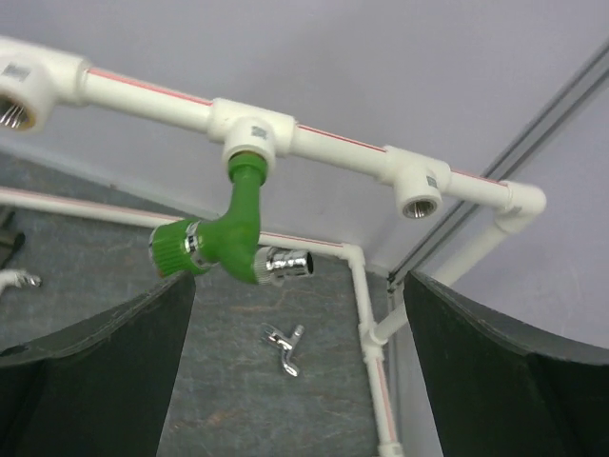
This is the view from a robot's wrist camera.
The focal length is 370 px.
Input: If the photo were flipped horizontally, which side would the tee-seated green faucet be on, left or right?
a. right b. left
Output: a. right
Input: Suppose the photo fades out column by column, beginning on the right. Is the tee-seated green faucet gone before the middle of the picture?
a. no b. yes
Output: a. no
